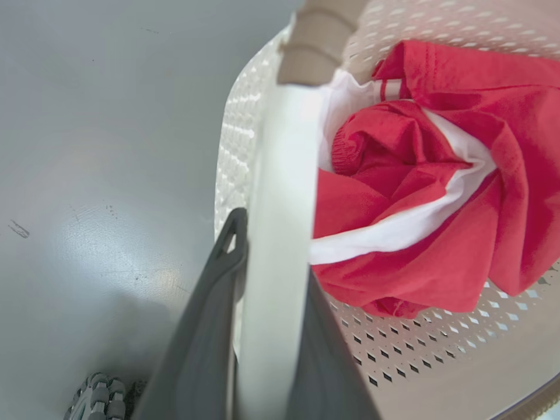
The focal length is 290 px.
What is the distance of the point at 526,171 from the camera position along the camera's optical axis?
174mm

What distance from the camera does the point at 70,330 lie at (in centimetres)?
32.5

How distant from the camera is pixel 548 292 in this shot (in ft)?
0.801

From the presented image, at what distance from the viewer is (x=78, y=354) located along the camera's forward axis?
0.340 metres

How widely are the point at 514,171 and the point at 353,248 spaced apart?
95 millimetres

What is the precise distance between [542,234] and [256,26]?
0.303 meters

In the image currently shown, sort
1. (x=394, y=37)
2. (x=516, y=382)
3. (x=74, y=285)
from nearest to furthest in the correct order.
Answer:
(x=394, y=37) < (x=516, y=382) < (x=74, y=285)

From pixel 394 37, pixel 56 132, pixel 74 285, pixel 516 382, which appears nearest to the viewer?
pixel 394 37

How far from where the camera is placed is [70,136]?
10.31 inches

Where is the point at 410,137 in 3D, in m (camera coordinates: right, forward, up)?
(0.078, 0.179, 0.044)

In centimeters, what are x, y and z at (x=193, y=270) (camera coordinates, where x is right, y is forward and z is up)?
(-11.1, 36.2, -7.8)

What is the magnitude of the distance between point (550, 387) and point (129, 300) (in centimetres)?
39.8

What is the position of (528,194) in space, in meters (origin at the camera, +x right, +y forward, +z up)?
(0.145, 0.178, 0.009)

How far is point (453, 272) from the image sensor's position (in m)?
0.171

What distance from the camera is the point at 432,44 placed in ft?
0.546

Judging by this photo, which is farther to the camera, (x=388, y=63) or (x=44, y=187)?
(x=44, y=187)

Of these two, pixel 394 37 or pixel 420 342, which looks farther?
pixel 420 342

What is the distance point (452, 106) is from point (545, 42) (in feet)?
0.214

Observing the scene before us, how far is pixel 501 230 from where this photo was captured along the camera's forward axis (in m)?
0.174

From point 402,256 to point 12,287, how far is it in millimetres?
386

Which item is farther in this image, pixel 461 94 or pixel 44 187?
pixel 44 187

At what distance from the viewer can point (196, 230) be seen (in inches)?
13.52

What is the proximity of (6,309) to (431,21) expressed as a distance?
0.462 meters
